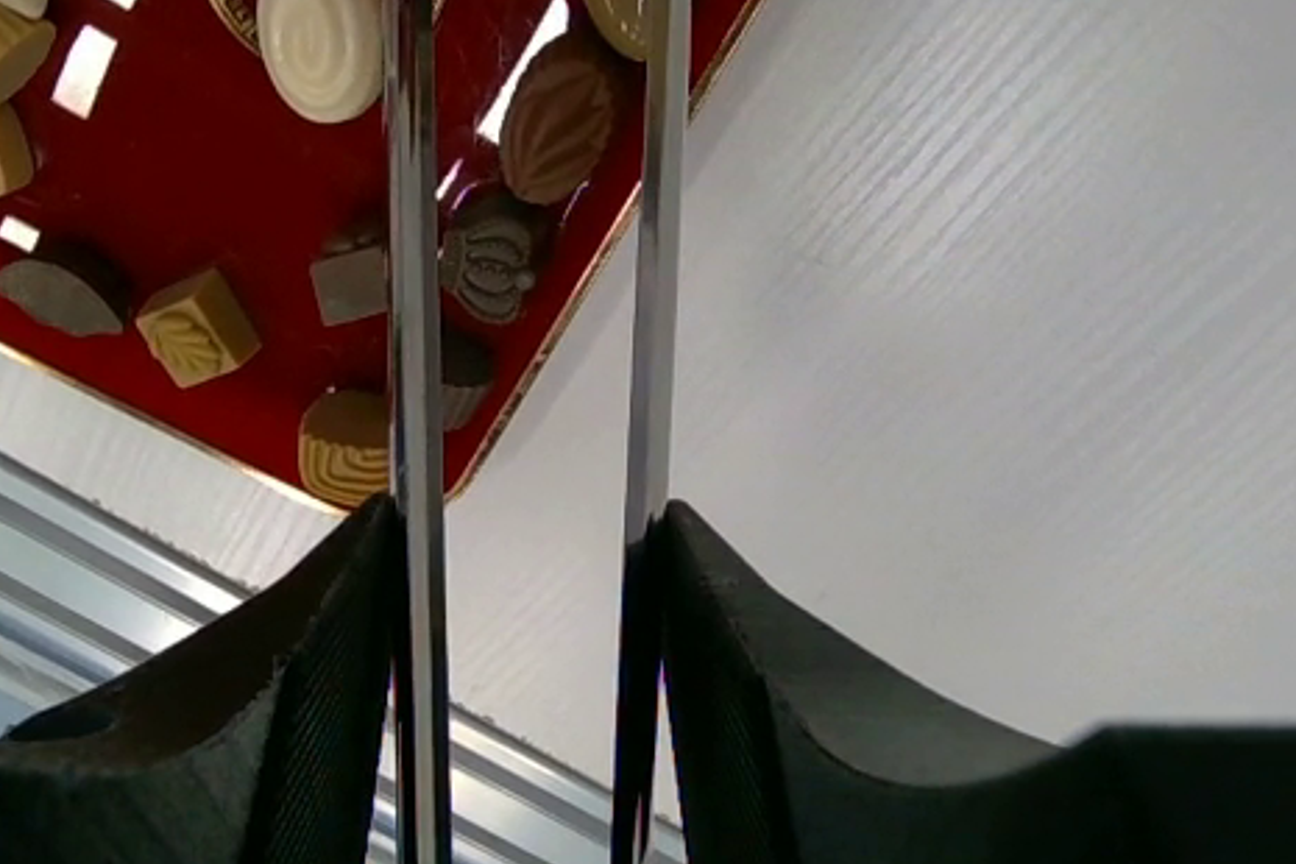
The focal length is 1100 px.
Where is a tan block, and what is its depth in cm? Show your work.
Location: (193, 324)
Edges: (153, 355), (241, 306)
Size in the image = √((241 - 153)² + (355 - 306)²) = 101 px
Physical size ≈ 2.3 cm
Distance = focal length · physical size / size in the image = 1100 · 2.3 / 101 = 25.0 cm
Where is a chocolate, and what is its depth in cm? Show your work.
Location: (558, 121)
Edges: (528, 202), (593, 39)
Size in the image = √((593 - 528)² + (202 - 39)²) = 175 px
Physical size ≈ 3.5 cm
Distance = focal length · physical size / size in the image = 1100 · 3.5 / 175 = 22.0 cm
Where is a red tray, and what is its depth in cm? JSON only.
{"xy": [188, 171], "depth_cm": 25.1}
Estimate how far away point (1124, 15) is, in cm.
21.0
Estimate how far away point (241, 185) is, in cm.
25.0
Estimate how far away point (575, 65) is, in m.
0.214
